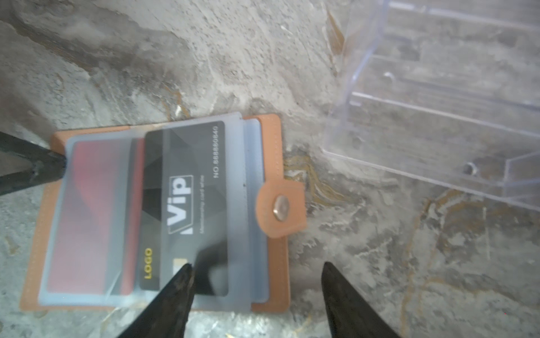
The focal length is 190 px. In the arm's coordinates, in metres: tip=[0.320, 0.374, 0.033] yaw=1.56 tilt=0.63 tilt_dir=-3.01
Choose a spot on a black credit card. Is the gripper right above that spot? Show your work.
Black credit card: at (182, 236)
Going straight down, the gripper lands at: (261, 268)
Error right in the image ≈ -0.043 m
Error up in the image ≈ 0.016 m
Image right, in the arm's axes = (cos(yaw), sin(yaw)) = (cos(1.56), sin(1.56)) = (0.011, 1.000)
Image up, in the arm's axes = (-sin(yaw), cos(yaw)) = (-1.000, 0.011)
Move = error right × image right + error up × image up = -0.043 × (0.011, 1.000) + 0.016 × (-1.000, 0.011) = (-0.016, -0.043) m
Goal = tip + move = (0.320, 0.374) + (-0.016, -0.043) = (0.304, 0.331) m
Length of the move = √((-0.016)² + (-0.043)²) = 0.046 m
Lined up (within 0.02 m)? 0.046 ≥ 0.02, so no
